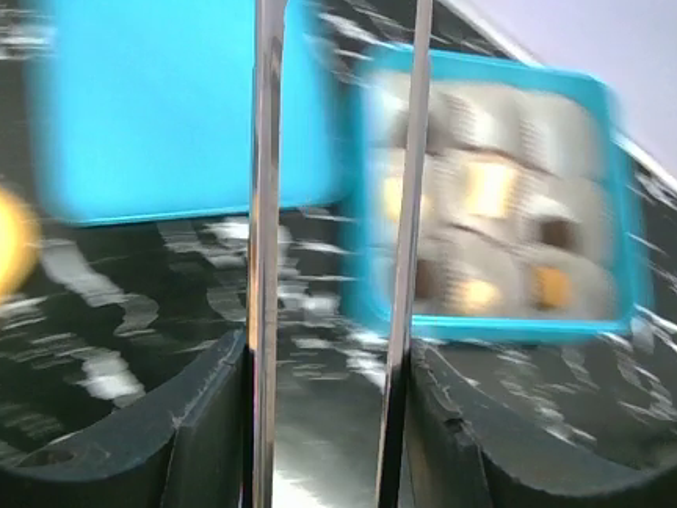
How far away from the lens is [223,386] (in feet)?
0.358

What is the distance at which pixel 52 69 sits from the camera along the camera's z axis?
1.325 feet

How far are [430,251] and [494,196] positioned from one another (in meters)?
0.067

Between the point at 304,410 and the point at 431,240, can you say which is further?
the point at 431,240

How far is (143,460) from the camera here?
0.071 m

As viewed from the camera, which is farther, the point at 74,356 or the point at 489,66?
the point at 489,66

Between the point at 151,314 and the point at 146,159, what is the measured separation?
0.103 meters

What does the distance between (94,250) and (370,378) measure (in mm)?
192

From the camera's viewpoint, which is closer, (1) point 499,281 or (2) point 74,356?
(2) point 74,356

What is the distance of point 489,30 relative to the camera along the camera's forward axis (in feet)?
1.658

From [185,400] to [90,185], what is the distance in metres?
0.324

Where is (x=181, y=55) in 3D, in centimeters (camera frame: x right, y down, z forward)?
(-11.0, -13.8, 43.1)

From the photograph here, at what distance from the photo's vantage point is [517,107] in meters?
0.449

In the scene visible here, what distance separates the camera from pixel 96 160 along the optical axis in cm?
39.3

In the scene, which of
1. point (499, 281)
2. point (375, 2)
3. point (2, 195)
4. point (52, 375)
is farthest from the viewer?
point (375, 2)

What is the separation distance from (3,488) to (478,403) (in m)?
0.077

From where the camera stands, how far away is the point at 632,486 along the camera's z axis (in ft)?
0.130

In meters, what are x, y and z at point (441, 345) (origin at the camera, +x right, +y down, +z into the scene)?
(0.070, 0.063, 0.415)

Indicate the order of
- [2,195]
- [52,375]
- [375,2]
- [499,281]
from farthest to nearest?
1. [375,2]
2. [499,281]
3. [2,195]
4. [52,375]

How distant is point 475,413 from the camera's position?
3.82 inches

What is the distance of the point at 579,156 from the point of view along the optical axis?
457 millimetres

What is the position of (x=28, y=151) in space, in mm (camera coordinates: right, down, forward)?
(-196, -65, 386)

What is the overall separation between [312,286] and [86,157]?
0.548 ft
